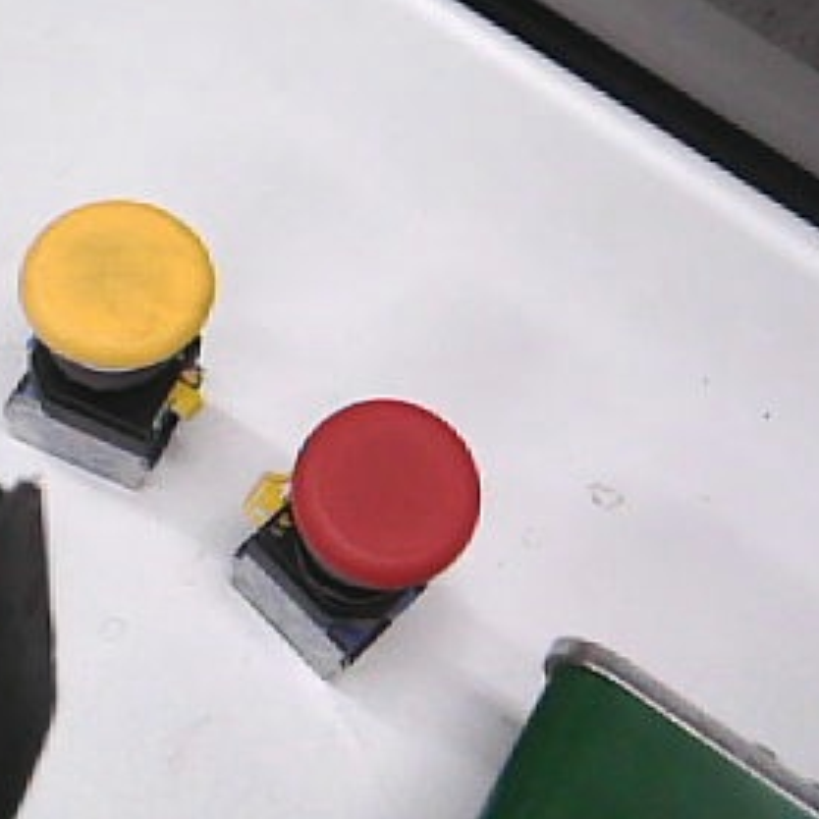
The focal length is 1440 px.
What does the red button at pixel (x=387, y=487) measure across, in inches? 1.5in wide.
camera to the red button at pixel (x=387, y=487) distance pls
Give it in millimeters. The depth is 286mm.
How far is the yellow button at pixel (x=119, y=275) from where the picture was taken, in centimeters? I'd say 29.5cm.
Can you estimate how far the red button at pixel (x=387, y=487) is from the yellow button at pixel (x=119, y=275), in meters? approx 0.070m
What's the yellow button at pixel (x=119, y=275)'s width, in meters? Roughly 0.037m.
